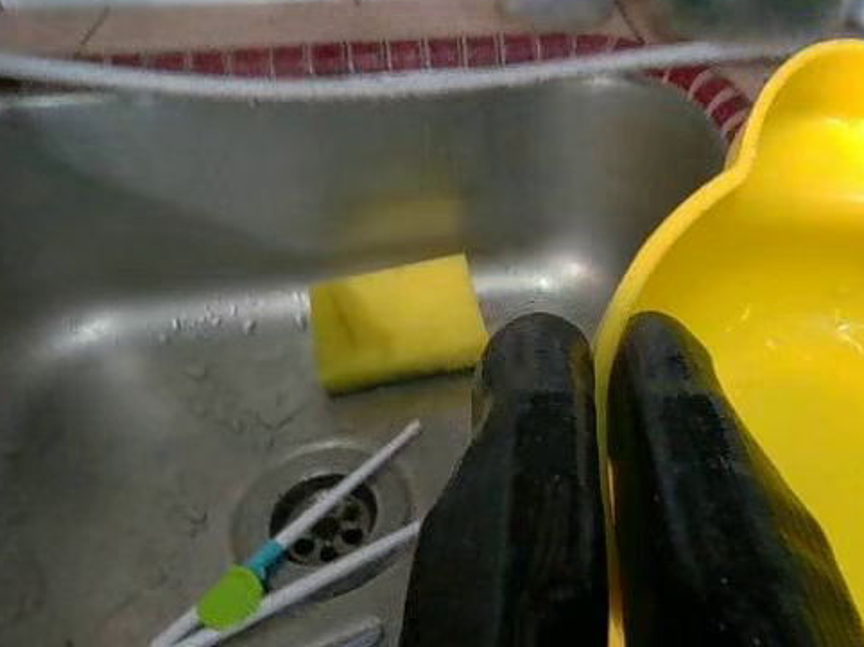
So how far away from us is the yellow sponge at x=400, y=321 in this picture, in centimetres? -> Approximately 38.9 centimetres
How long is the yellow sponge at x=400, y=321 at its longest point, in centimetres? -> Approximately 8.9 centimetres
